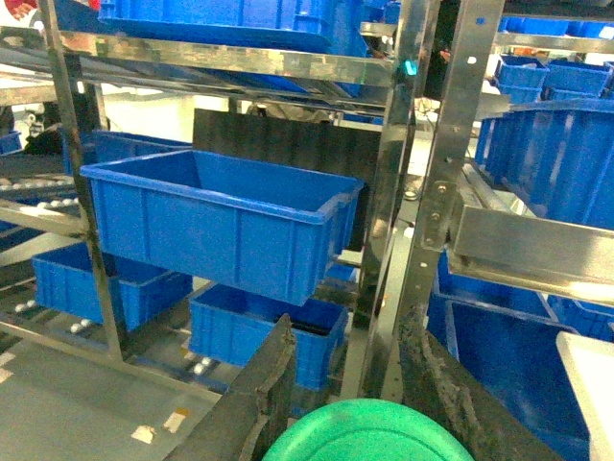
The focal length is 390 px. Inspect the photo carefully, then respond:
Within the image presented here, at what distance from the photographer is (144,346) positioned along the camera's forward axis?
45.61 inches

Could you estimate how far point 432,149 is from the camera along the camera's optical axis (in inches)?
23.75

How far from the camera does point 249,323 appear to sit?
3.318 feet

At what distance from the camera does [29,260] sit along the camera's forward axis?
141.0cm

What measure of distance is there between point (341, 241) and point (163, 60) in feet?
1.55

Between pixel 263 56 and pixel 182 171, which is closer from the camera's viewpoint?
pixel 263 56

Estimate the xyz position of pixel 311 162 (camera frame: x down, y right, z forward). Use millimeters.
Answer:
(-181, -5, 929)

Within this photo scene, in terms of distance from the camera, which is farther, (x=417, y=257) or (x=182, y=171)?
(x=182, y=171)

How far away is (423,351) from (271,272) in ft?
1.87

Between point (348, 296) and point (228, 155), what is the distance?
500mm

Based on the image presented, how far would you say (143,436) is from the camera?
3.698 ft

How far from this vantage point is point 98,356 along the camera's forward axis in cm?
107.6

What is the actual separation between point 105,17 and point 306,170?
0.48 meters

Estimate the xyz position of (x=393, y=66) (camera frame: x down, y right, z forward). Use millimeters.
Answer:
(-250, 117, 563)

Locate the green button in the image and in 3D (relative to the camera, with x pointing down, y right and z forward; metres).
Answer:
[369, 432], at (0.036, 0.010, 0.071)

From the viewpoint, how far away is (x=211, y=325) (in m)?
1.05

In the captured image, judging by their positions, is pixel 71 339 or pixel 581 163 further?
pixel 71 339

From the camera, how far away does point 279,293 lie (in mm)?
652
